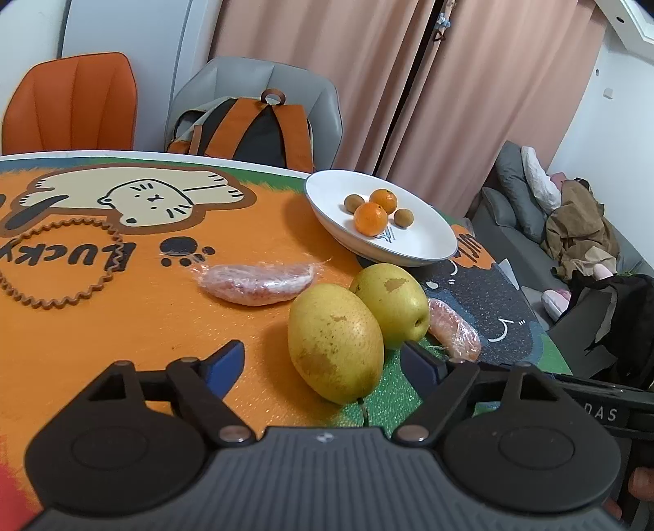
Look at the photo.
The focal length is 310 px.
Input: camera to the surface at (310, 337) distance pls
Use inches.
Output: 6.8 inches
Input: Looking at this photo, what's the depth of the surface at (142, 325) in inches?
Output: 7.5 inches
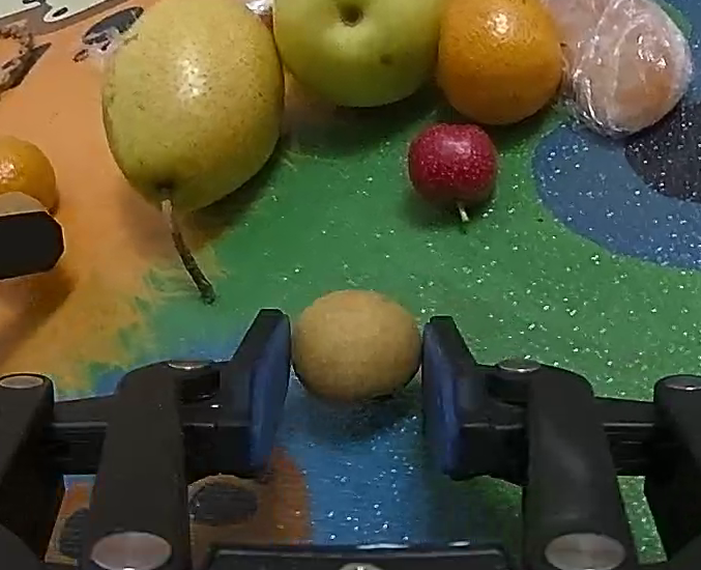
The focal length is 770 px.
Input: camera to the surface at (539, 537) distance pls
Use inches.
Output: 2.6 inches
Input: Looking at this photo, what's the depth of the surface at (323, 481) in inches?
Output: 6.9 inches
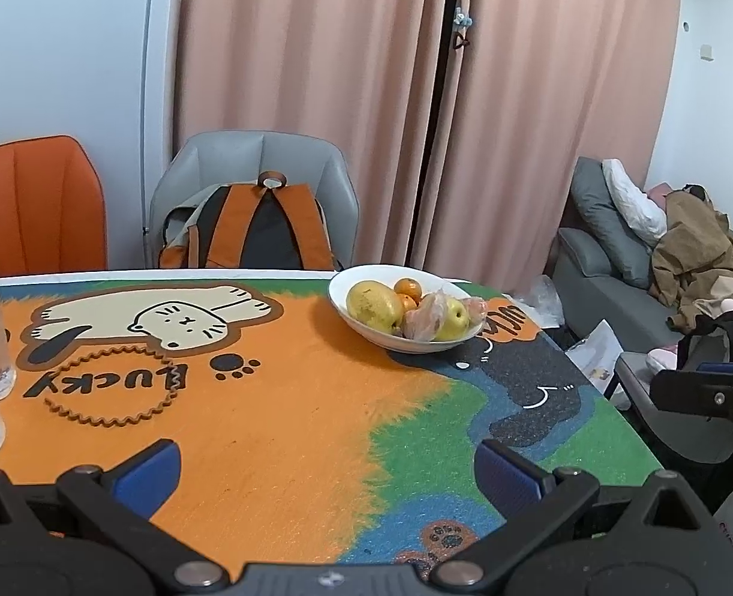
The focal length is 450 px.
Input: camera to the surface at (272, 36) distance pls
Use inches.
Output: 54.5 inches
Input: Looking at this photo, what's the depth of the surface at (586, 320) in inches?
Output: 75.6 inches
